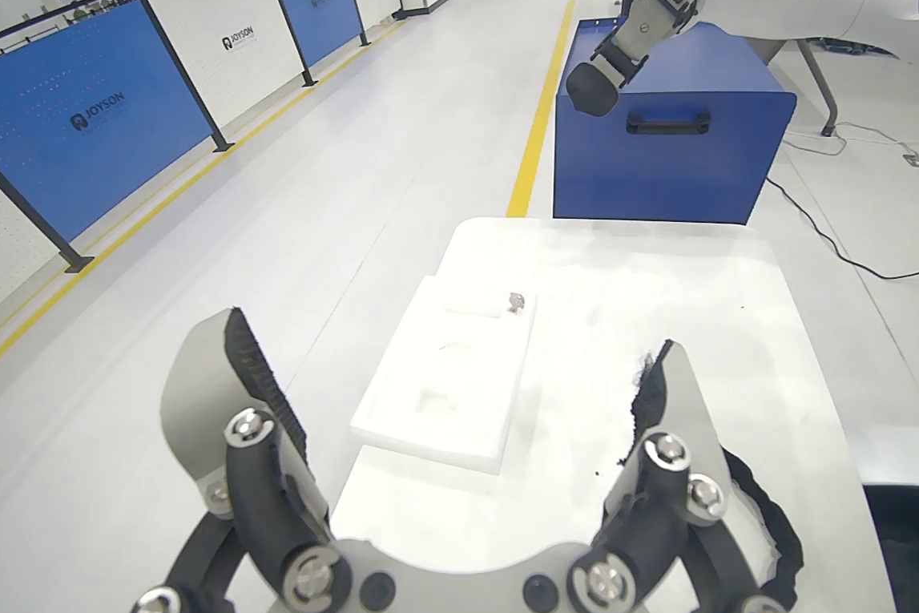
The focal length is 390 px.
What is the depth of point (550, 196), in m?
1.936
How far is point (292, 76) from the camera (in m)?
3.694
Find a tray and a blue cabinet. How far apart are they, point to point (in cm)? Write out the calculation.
Tray: at (453, 423), depth ≈ 48.9 cm
Blue cabinet: at (668, 158), depth ≈ 72.2 cm
Gap across the image ≈ 60.3 cm
Depth gap = 72.2 - 48.9 = 23.3 cm
Distance = √(gap across the image² + depth gap²) = √(60.3² + 23.3²) = 64.6 cm
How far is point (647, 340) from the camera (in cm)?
57.4
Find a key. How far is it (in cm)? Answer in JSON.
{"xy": [514, 301], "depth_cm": 61.6}
